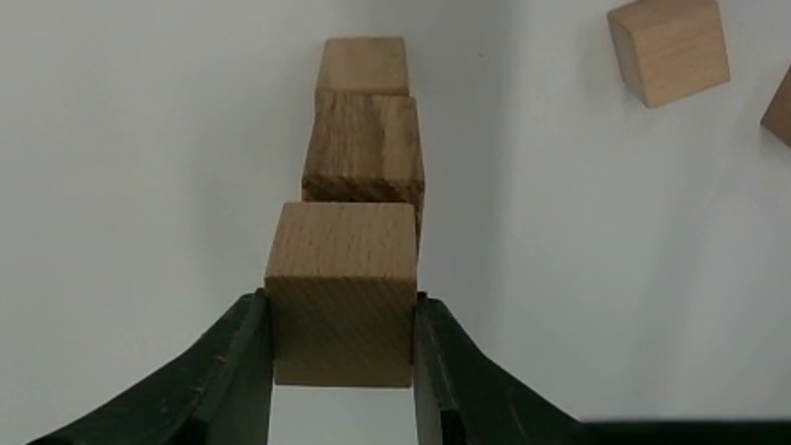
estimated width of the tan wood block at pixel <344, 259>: 3.0 centimetres
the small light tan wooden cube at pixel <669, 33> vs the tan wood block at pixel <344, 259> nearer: The tan wood block
